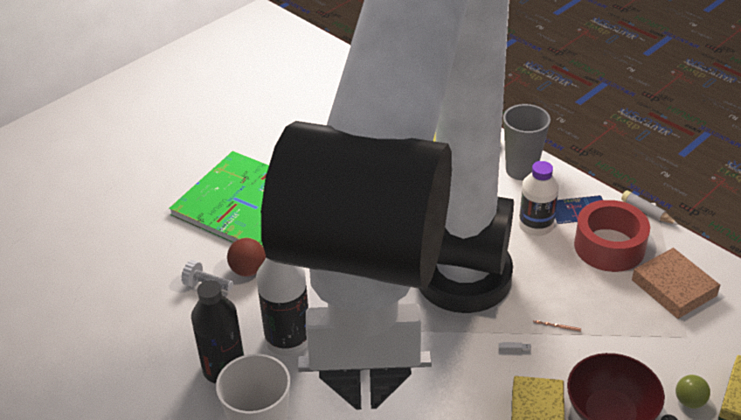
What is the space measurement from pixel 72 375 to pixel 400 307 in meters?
0.70

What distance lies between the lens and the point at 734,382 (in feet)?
4.24

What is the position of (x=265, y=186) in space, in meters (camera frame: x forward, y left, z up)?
(0.701, 0.073, 0.016)

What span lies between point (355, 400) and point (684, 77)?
2.72m

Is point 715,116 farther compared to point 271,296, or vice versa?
point 715,116

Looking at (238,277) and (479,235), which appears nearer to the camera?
(479,235)

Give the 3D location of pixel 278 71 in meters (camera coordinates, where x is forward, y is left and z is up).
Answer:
(1.878, 0.172, 0.258)

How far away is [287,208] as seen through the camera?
698mm

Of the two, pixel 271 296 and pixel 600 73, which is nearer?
pixel 271 296

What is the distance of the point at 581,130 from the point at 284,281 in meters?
2.00

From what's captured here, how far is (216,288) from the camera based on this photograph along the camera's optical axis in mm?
1261

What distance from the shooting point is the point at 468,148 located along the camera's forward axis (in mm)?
1222

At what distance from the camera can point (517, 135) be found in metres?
1.56

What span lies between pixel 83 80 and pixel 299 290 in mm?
774

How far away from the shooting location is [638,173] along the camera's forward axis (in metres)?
2.96

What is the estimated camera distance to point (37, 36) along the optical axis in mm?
1734

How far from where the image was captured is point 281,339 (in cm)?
135.3
